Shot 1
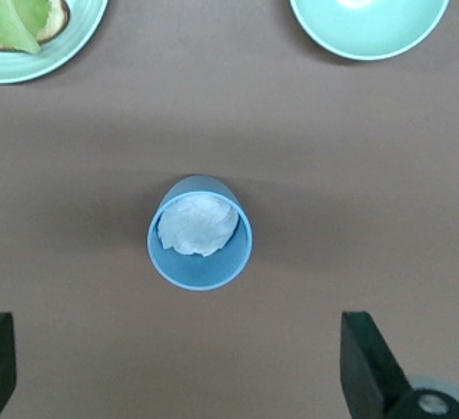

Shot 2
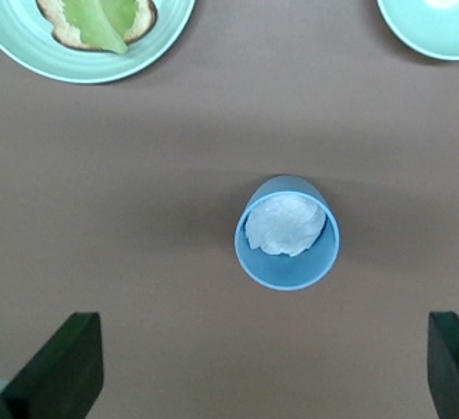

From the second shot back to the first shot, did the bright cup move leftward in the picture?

yes

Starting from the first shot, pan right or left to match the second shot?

left

